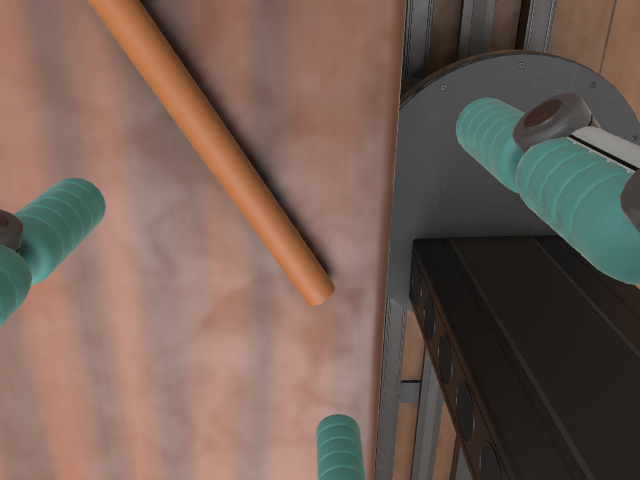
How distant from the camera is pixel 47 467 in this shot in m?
0.315

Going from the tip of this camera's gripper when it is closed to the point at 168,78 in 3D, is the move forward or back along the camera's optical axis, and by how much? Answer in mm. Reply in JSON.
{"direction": "forward", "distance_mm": 42}

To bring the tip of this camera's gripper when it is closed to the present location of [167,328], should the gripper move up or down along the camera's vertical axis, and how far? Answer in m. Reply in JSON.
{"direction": "down", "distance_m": 0.036}

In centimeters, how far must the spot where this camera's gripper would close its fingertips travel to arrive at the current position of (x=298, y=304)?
10.9

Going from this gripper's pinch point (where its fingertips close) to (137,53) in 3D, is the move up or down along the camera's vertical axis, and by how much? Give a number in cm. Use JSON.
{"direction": "up", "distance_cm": 8.0}

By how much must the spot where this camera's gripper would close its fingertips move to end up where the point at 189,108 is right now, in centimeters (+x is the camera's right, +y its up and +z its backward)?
(-4.6, 6.2, -4.7)

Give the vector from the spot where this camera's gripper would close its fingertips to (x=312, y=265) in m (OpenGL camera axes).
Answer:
(0.003, -0.002, -0.082)

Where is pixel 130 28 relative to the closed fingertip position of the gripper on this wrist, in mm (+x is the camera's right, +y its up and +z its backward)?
(-64, 88, -34)

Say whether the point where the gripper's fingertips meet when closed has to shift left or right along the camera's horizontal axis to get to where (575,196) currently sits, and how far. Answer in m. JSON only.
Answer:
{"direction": "right", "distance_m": 0.047}

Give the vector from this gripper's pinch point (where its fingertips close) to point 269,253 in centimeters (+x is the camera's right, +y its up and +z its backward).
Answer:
(-1.8, 0.3, -9.3)

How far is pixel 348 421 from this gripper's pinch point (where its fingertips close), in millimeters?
62

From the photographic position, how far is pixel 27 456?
0.310 meters

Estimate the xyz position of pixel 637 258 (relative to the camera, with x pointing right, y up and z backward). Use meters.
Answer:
(0.045, -0.003, -0.076)

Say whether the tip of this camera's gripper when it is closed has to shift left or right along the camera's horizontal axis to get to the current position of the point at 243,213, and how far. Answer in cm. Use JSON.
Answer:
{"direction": "left", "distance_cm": 2.7}

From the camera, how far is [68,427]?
302mm

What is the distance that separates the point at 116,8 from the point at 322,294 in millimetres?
144

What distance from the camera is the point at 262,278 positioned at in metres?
0.266

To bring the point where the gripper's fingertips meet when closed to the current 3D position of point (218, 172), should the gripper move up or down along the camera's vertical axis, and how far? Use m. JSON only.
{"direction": "up", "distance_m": 0.038}

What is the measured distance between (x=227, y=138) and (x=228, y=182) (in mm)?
18
